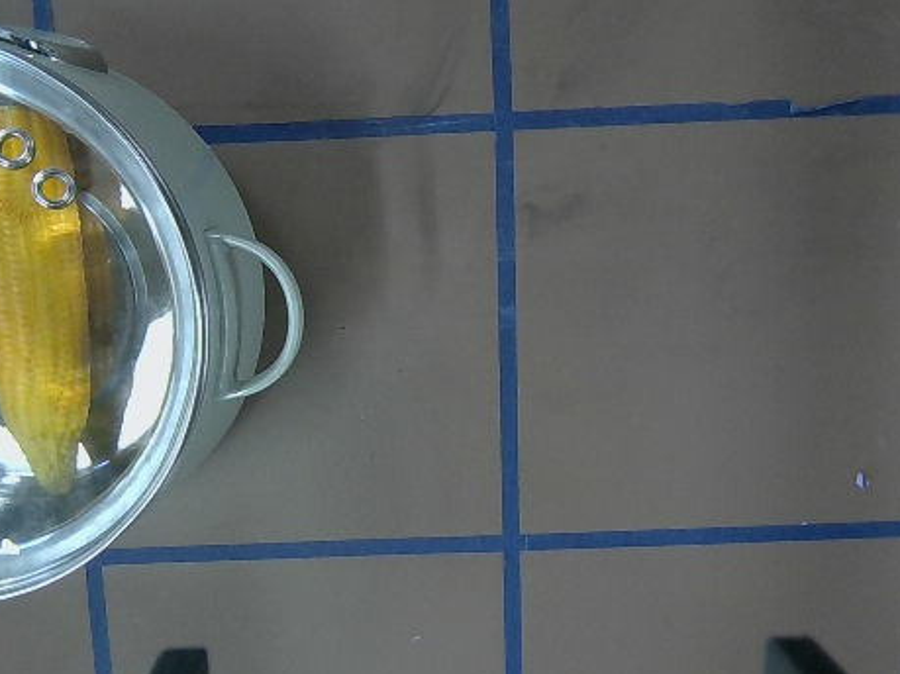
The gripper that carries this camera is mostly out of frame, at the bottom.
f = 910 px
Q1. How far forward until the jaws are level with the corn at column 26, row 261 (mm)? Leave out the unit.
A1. 256

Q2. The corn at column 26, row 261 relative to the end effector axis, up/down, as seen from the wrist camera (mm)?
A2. 64 up

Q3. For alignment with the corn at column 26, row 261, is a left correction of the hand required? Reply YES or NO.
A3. YES.

